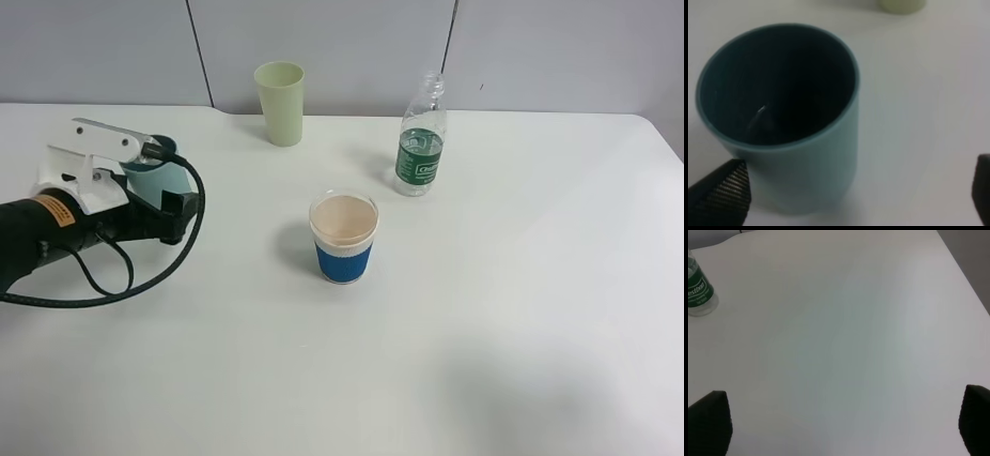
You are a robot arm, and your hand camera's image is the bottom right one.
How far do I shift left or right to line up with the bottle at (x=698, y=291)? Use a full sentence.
The left/right displacement of the bottle at (x=698, y=291) relative to the tool tip is 178 millimeters left.
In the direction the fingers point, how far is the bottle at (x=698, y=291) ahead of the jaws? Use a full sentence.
The approach depth from the fingertips to the bottle at (x=698, y=291) is about 282 millimeters.
